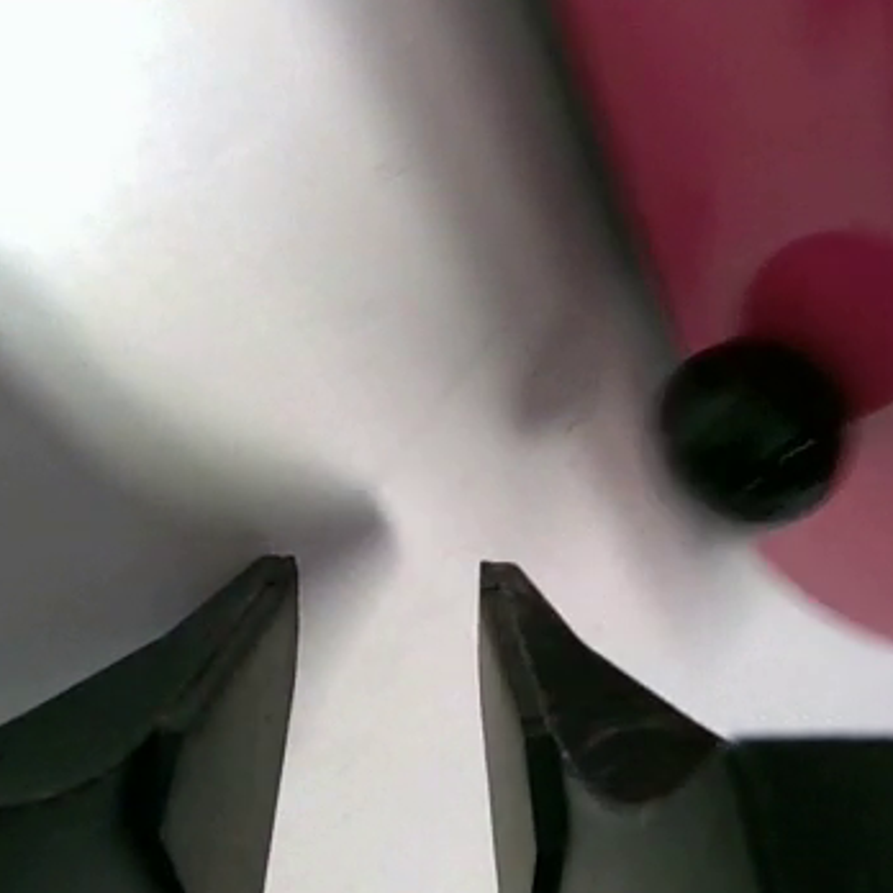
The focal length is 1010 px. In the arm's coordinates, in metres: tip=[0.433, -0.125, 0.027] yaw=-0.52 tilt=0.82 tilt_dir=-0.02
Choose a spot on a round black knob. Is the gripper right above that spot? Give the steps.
Round black knob: at (755, 419)
Spot straight below the gripper: (332, 547)
Gap right in the image: about 0.029 m
Gap up in the image: about 0.033 m
Image right, in the arm's axes = (cos(yaw), sin(yaw)) = (cos(-0.52), sin(-0.52)) = (0.868, -0.497)
Image up, in the arm's axes = (-sin(yaw), cos(yaw)) = (0.497, 0.868)
Move = gap right * image right + gap up * image up = 0.029 * (0.868, -0.497) + 0.033 * (0.497, 0.868) = (0.042, 0.014) m
Goal = tip + move = (0.433, -0.125) + (0.042, 0.014) = (0.475, -0.111) m
Distance to move = sqrt(0.042^2 + 0.014^2) = 0.044 m
Lined up (within 0.02 m)? 0.044 >= 0.02, so no
